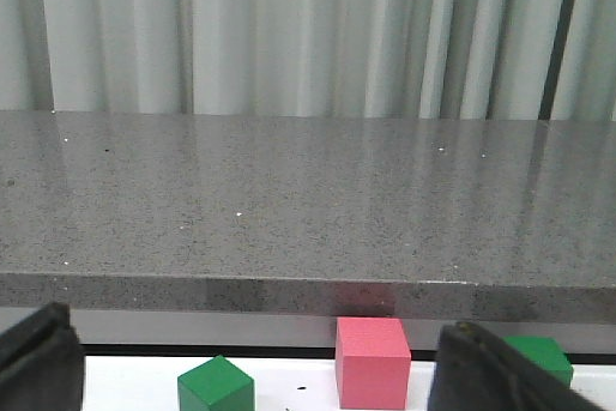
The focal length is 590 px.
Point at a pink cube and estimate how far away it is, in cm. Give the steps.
Pixel: (373, 356)
Endpoints: (373, 318), (373, 409)
Span in pixels = 409 − 318 = 91 px
Actual span ≈ 8.2 cm
Distance from the camera = focal length × actual span ÷ span in pixels = 590 × 8.2 ÷ 91 = 53.2 cm
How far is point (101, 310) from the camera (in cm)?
59.6
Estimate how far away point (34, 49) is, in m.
1.158
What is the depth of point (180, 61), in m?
1.151
